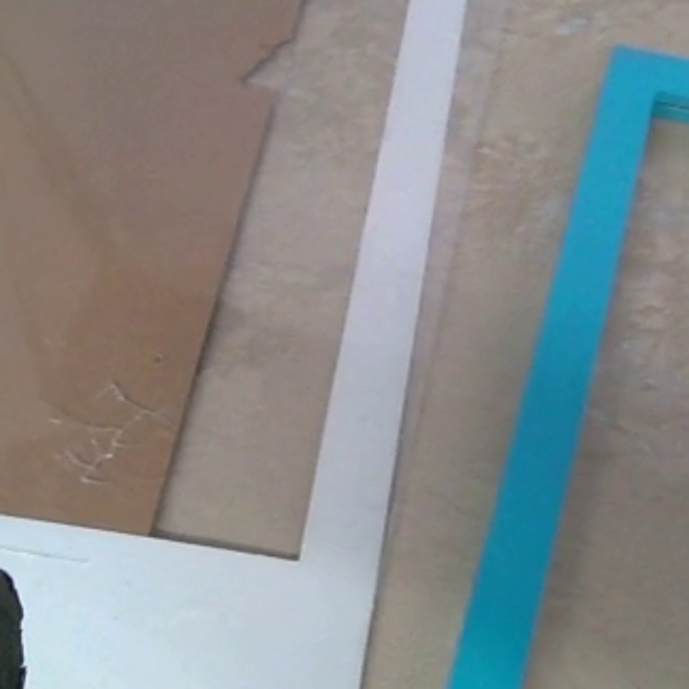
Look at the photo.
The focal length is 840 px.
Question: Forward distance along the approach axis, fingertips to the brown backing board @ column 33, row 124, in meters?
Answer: 0.272 meters

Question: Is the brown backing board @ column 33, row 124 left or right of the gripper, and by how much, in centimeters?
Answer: left: 15.4 centimeters

